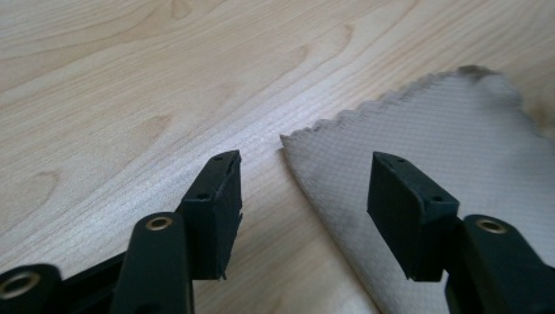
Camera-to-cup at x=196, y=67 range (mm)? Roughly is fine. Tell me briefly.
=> I don't see any cup in this image.
